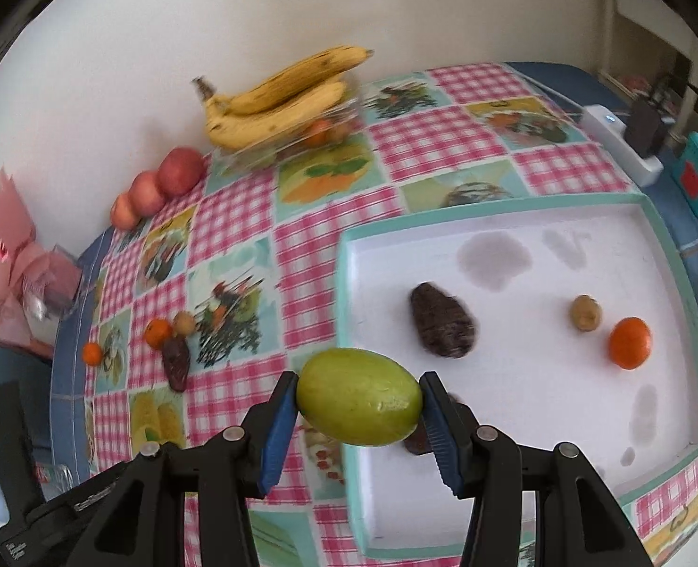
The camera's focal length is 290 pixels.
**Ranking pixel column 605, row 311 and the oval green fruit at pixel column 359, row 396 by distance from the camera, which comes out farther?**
pixel column 605, row 311

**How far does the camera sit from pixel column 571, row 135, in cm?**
22.2 centimeters

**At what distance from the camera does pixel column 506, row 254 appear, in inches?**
7.9 inches

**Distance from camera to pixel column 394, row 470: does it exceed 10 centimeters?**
yep

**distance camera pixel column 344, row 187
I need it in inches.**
10.8 inches

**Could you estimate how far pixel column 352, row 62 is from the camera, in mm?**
264 millimeters

